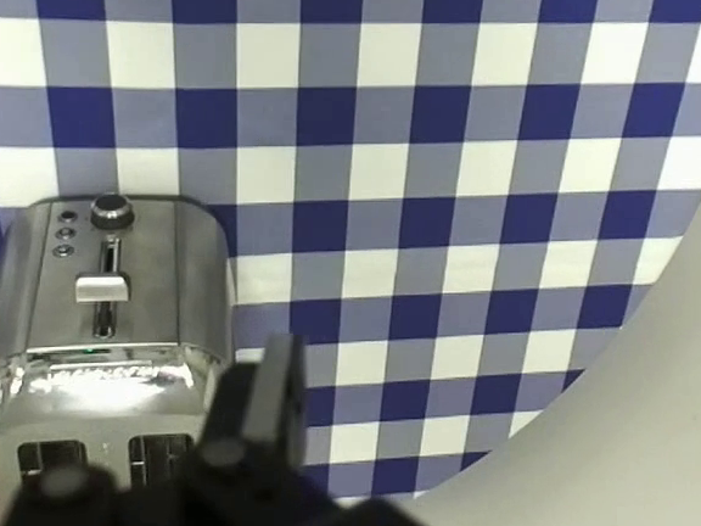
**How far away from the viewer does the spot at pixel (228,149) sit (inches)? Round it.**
~24 inches

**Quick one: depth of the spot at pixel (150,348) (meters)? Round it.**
~0.48 meters

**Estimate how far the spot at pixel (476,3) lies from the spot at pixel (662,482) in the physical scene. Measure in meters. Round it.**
~0.42 meters

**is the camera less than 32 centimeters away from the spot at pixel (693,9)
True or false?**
False

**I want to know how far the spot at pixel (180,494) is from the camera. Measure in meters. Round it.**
~0.11 meters

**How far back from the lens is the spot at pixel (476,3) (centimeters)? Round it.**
~59 centimeters

